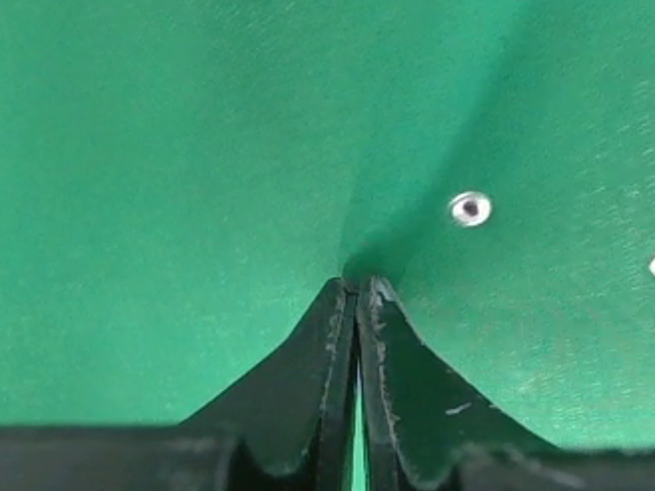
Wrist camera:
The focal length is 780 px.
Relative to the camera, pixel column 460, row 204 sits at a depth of 13.7 cm.
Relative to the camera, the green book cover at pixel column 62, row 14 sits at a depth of 13.7 cm.
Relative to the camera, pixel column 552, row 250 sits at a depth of 13.7 cm.
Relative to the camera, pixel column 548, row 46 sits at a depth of 11.7 cm.
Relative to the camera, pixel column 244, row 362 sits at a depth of 17.6 cm.
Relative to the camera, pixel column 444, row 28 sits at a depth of 12.0 cm.
